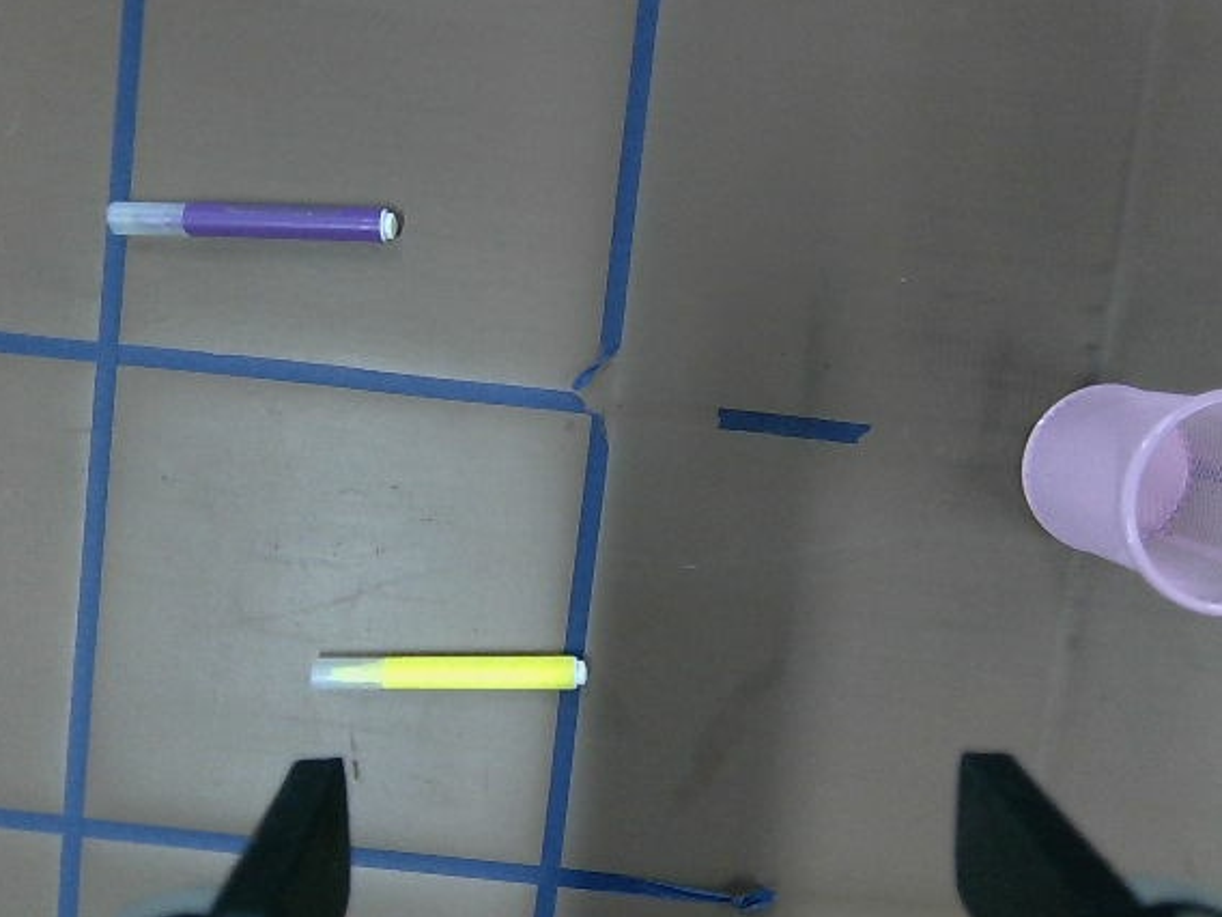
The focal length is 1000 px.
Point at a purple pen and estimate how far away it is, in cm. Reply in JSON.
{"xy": [132, 220], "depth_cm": 46.4}
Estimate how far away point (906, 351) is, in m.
0.48
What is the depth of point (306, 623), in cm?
48.7
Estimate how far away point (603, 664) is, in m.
0.49
